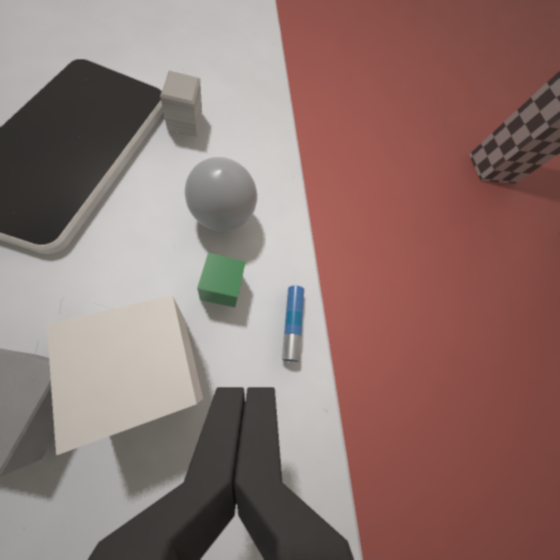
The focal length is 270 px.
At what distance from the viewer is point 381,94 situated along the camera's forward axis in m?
1.334

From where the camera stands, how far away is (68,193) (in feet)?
0.509

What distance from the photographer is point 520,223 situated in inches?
47.20

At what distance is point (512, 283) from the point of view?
3.464 feet

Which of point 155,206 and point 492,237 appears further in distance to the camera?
point 492,237

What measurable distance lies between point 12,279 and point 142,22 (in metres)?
0.246

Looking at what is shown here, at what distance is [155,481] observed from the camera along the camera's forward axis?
123 mm

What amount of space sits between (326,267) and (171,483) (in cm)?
81.8

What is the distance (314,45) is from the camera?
53.79 inches

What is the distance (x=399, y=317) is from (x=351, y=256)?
0.261 metres

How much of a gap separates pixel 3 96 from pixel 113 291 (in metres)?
0.162

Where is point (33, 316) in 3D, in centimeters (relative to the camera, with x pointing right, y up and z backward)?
(-12.6, -1.9, -13.6)

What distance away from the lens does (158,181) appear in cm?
18.0

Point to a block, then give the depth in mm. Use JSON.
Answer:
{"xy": [24, 409], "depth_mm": 102}

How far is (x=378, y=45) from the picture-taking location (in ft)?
4.918

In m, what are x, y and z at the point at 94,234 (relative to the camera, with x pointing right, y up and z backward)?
(-0.110, 0.027, -0.158)

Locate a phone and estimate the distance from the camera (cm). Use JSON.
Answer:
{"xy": [69, 151], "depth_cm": 16.5}

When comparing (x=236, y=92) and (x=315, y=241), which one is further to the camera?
(x=315, y=241)

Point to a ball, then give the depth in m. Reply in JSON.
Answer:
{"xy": [220, 194], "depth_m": 0.141}

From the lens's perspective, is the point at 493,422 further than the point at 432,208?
No

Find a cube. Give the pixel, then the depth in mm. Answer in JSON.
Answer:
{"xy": [221, 280], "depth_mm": 142}

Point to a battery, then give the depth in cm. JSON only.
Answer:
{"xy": [293, 324], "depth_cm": 15.3}
